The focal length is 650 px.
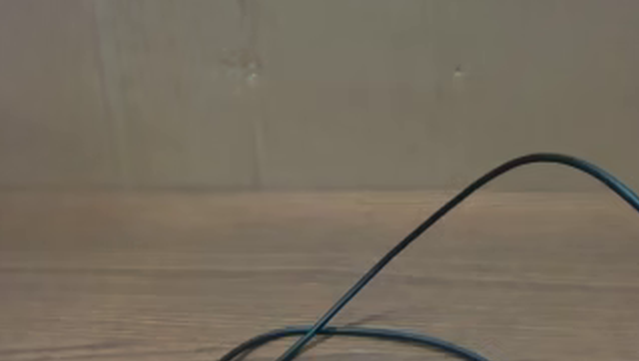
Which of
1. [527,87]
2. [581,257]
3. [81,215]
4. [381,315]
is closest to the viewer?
[381,315]

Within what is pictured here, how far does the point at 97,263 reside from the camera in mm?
536

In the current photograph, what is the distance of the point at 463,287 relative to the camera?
0.465 m

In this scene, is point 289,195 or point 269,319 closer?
point 269,319

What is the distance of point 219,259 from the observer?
1.736ft

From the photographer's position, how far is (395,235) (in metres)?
0.546

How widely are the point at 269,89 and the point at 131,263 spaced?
207 millimetres

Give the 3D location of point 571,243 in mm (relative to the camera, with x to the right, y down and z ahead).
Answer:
(203, 51, 513)

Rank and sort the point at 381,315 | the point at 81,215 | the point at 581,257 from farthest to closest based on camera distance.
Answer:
the point at 81,215
the point at 581,257
the point at 381,315

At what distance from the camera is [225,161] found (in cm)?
65.7

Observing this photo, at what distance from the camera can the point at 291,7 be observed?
1.939ft

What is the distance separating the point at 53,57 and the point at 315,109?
263mm

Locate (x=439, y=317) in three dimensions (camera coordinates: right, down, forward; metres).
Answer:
(0.082, 0.093, 0.433)

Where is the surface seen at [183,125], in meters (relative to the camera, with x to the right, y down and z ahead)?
(-0.134, -0.054, 0.651)

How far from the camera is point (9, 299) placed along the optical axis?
49.5cm

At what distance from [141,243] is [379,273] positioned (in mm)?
213

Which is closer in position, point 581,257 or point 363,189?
point 581,257

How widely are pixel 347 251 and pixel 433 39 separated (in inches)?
8.07

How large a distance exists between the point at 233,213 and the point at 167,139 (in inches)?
4.44

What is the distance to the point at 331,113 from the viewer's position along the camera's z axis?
24.40 inches

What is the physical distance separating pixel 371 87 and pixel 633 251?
0.872ft

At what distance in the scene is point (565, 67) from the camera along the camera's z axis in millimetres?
567

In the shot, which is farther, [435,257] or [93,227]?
[93,227]
